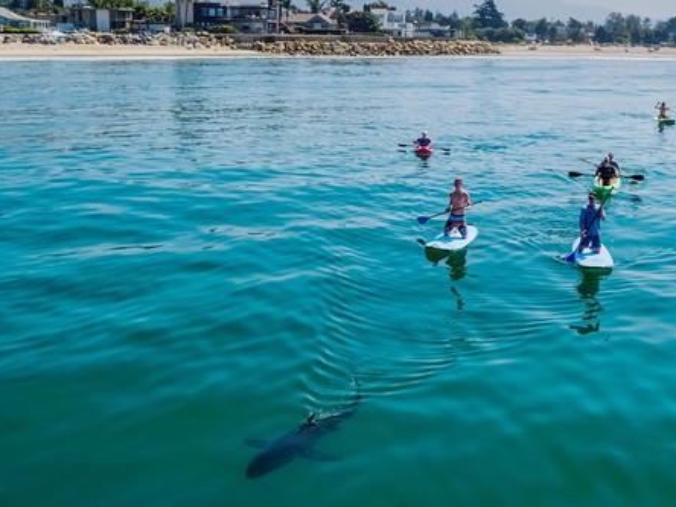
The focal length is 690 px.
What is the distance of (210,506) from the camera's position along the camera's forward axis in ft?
31.3

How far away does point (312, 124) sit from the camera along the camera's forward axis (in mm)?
46033

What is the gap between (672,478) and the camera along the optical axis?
10068 millimetres

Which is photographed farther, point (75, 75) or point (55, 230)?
point (75, 75)

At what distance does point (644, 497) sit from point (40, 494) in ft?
28.1

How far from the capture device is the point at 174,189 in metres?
27.6

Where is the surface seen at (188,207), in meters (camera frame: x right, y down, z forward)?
(-5.35, -1.63, 24.95)

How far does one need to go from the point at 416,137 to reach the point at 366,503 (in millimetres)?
34201

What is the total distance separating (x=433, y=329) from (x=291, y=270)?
508 centimetres

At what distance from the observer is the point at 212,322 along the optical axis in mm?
15254

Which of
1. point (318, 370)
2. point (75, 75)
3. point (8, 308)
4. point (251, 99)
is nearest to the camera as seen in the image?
point (318, 370)

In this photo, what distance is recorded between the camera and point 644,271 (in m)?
18.8

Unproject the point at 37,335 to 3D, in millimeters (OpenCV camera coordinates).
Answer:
(-6178, 1692, 14515)

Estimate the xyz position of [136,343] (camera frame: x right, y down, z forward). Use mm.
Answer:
(-4075, 1819, 14182)

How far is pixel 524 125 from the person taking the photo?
4828cm

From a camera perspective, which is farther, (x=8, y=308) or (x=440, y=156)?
(x=440, y=156)

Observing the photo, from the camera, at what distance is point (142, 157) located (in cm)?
3407

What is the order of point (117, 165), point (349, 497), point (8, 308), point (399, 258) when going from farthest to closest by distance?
point (117, 165) → point (399, 258) → point (8, 308) → point (349, 497)

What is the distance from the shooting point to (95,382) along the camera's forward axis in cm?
1273

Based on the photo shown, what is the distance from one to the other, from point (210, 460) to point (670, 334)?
10.2 m

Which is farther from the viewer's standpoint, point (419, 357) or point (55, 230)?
point (55, 230)

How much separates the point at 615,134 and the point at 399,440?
130 feet

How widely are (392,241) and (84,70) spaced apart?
6673 centimetres
